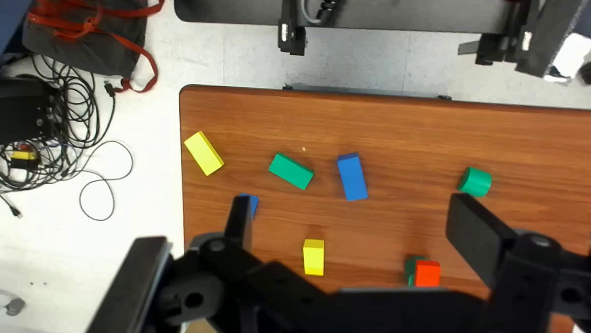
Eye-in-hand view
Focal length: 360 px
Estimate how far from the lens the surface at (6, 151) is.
1.555 metres
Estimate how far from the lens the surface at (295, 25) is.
0.462 metres
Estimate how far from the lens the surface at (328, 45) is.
1.181 metres
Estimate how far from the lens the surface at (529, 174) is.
0.487 metres
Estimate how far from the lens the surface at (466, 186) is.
0.480 metres
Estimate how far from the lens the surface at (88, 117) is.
1.446 metres
